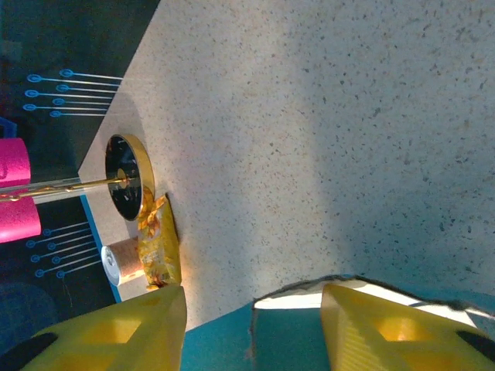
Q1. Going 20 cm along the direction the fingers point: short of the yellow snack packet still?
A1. yes

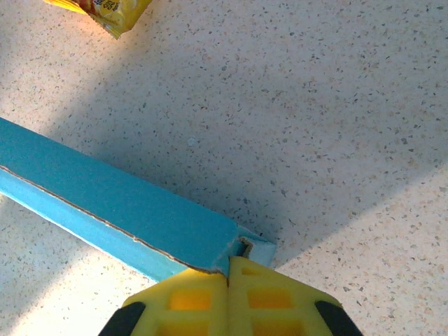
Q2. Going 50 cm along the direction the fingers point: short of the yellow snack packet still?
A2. no

